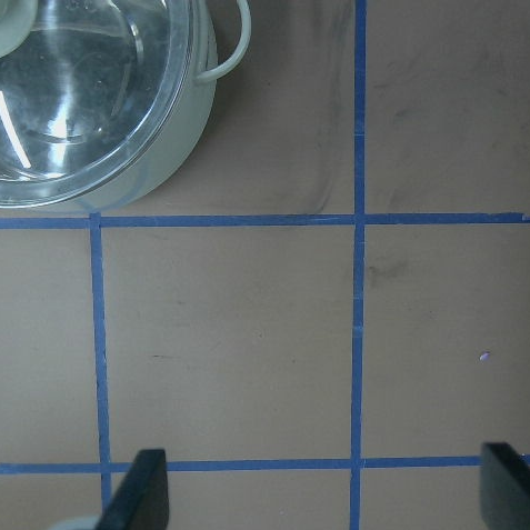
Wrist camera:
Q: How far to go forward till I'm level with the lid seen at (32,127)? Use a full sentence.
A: The forward offset of the lid seen at (32,127) from the gripper's fingertips along the gripper's pointing direction is 9.5 in.
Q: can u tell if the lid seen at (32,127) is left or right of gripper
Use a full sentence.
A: In the photo, the lid seen at (32,127) is found to the left of the gripper.
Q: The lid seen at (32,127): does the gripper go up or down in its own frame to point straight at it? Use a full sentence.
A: In the gripper frame, the vertical direction toward the lid seen at (32,127) is up.
